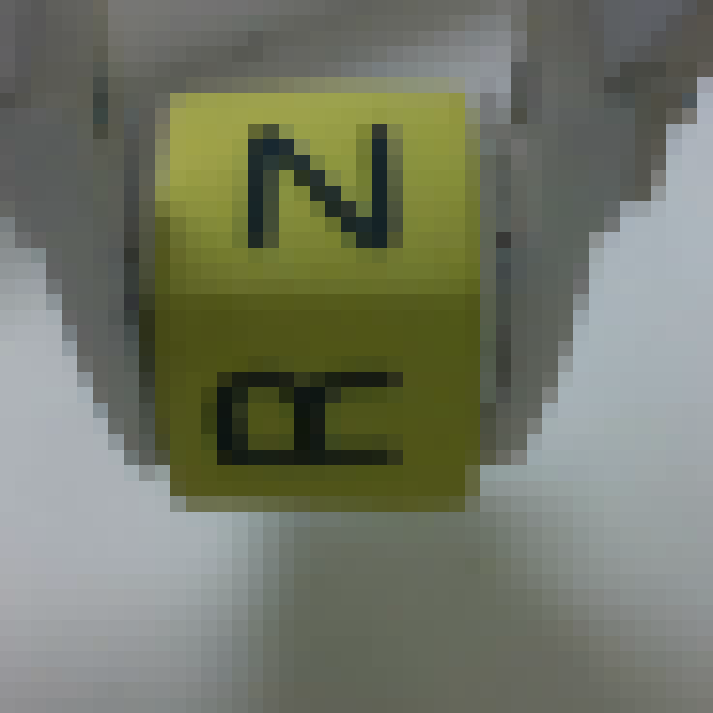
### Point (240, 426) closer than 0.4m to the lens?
yes

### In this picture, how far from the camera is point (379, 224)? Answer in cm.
About 17.8cm.

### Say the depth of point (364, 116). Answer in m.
0.188m, roughly.

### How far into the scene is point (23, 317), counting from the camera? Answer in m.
0.259m or so.

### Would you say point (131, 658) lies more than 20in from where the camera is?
no

